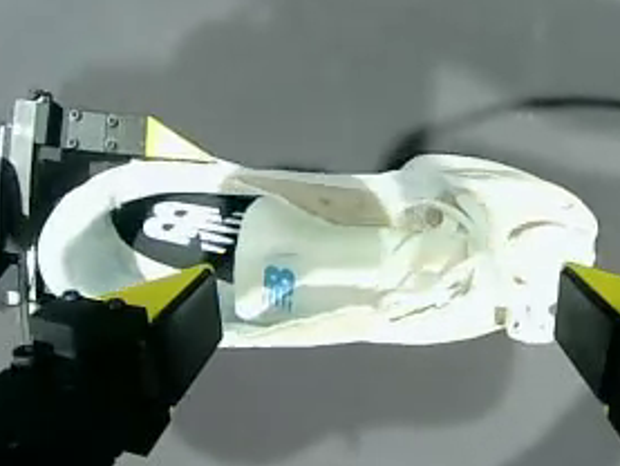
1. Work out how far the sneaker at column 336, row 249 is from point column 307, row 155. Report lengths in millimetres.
~96 millimetres
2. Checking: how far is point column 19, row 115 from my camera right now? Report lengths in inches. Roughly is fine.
~8 inches
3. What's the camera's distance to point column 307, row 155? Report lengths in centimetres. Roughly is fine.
~28 centimetres
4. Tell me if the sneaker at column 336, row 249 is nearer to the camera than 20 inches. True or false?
True
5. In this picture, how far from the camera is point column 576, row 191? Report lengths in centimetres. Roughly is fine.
~29 centimetres
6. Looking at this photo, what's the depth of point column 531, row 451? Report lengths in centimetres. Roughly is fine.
~32 centimetres
